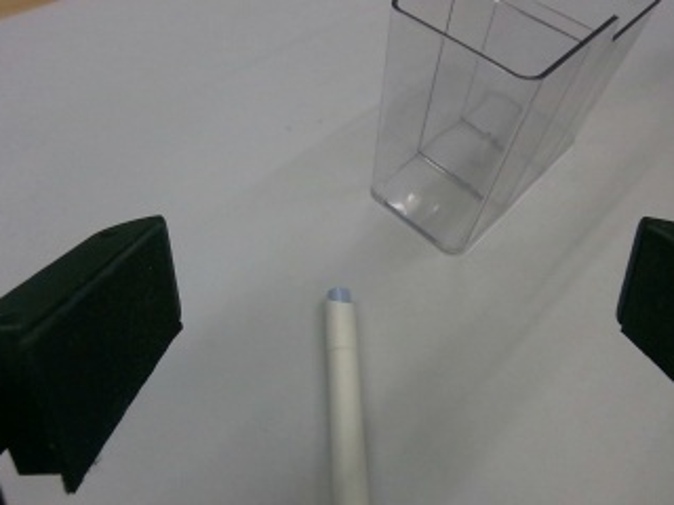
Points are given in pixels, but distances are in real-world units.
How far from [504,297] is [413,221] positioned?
59mm

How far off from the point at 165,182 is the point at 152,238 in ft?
0.61

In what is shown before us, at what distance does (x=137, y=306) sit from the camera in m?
0.08

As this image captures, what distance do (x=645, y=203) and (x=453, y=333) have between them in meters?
0.14

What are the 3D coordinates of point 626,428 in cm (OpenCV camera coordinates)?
(11.8, 7.2, 17.8)

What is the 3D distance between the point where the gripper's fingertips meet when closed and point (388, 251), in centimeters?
12.2

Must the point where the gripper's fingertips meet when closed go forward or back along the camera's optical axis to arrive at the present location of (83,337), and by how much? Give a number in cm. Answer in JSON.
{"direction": "back", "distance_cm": 4.1}

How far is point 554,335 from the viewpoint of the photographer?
0.20 m

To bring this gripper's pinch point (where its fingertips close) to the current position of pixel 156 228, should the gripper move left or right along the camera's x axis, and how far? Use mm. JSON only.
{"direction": "left", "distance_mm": 44}

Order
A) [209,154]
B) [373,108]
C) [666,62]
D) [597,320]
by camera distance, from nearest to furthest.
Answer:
[597,320] < [209,154] < [373,108] < [666,62]

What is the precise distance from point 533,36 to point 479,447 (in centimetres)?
19.9

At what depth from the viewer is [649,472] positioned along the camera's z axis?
169 mm

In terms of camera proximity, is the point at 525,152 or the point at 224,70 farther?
the point at 224,70

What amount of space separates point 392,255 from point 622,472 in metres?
0.13

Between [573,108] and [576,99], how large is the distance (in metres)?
0.01

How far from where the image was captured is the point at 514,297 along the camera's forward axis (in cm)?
21.3

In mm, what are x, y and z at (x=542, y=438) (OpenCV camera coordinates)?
(82, 75, 177)

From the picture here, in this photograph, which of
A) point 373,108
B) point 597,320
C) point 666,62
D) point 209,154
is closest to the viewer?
point 597,320

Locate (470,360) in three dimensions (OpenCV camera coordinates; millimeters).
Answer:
(58, 47, 196)

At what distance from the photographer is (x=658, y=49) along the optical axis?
32.6 cm

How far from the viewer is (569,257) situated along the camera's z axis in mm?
225

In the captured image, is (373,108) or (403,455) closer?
(403,455)

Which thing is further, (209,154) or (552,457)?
(209,154)

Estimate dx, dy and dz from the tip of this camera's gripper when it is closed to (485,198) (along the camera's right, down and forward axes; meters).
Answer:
(0.052, -0.018, 0.085)

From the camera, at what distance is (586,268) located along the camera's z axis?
22.2 centimetres

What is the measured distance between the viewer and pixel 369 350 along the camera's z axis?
0.20 metres

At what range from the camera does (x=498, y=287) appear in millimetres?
216
